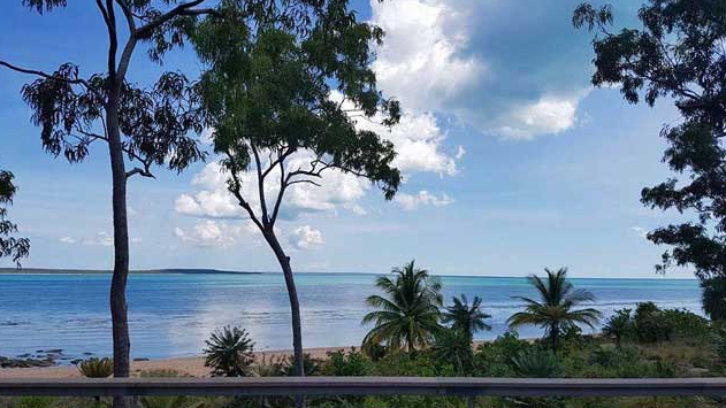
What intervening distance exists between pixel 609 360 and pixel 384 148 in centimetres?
939

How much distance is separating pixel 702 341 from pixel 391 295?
1473 centimetres

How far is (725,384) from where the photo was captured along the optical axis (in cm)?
310

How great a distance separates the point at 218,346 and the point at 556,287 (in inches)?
662

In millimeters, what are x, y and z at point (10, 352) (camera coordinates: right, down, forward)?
(-27472, 11579, 50307)

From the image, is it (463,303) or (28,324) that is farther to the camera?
(28,324)

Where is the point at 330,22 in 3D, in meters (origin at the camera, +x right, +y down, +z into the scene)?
(-0.45, -2.54, 9.03)

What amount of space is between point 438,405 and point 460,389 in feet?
15.2

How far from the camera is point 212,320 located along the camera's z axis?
76533mm

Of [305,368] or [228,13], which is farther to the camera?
[305,368]

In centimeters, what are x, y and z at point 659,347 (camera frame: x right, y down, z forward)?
(1176, 570, 2557)

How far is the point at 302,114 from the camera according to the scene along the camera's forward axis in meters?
18.9

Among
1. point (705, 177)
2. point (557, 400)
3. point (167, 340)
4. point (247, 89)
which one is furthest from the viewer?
point (167, 340)

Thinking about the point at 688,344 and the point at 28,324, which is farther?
the point at 28,324

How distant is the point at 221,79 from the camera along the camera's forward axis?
367 inches

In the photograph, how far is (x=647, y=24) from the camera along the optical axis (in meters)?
19.5

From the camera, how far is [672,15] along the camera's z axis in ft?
60.9

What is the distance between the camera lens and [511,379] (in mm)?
3006

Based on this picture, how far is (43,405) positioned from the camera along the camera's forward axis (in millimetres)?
6823

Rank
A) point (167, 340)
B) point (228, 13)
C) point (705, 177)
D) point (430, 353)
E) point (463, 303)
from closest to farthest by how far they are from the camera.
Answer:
point (228, 13) < point (705, 177) < point (430, 353) < point (463, 303) < point (167, 340)

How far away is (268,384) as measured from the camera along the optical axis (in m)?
2.99

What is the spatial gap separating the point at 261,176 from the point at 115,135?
39.4 ft

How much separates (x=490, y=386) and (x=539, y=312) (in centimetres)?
2776
